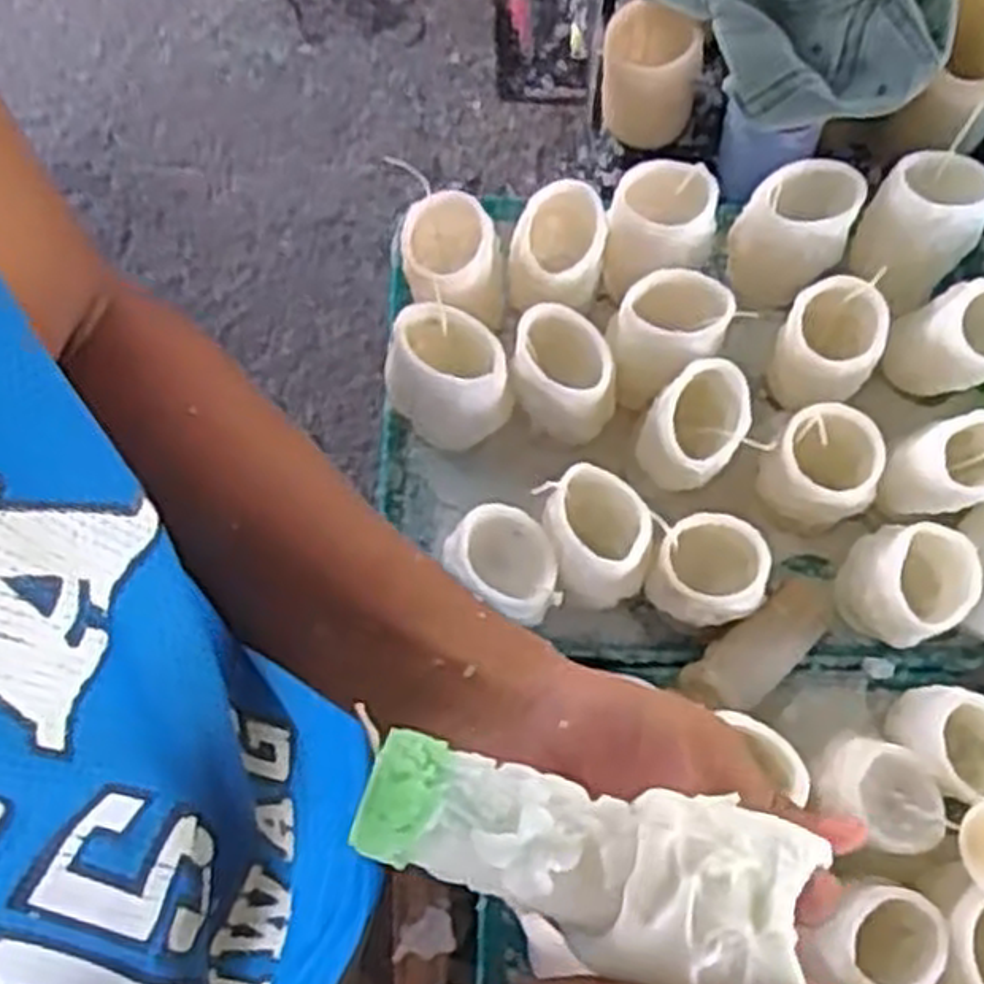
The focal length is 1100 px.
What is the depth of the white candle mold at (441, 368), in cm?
72.5
